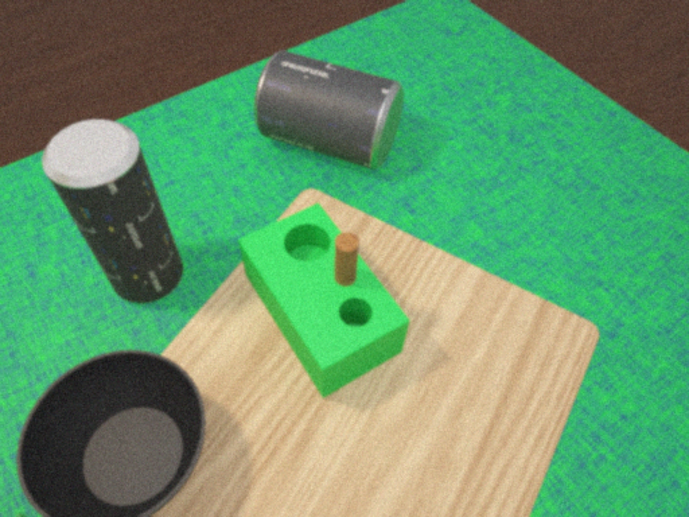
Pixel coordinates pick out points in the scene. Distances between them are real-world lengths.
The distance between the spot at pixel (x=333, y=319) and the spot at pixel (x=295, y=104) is 7 inches.
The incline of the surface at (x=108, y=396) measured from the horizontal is 59°.
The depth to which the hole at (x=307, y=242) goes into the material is 1 inch.
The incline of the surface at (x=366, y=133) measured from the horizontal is 62°.
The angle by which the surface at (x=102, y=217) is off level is 90°.
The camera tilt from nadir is 35°.
